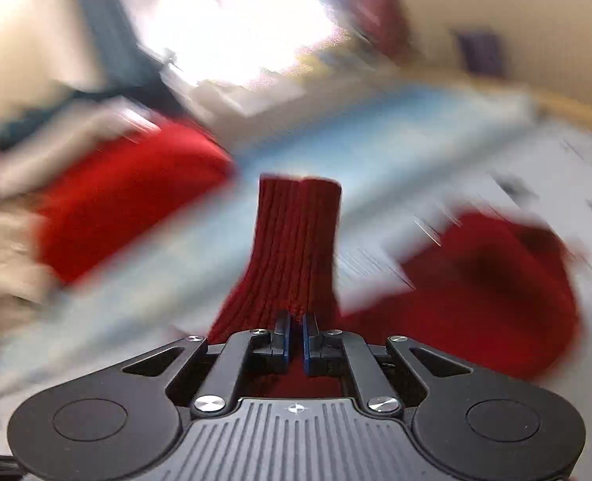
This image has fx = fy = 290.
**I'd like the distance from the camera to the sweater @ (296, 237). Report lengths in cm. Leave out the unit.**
14.7

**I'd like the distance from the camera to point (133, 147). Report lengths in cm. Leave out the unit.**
62.5

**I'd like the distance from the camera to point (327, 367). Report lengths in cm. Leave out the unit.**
9.2

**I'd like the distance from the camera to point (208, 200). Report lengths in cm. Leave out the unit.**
69.6

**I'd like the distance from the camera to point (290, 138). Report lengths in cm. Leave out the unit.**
91.0

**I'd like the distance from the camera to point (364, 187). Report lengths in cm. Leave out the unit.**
50.5

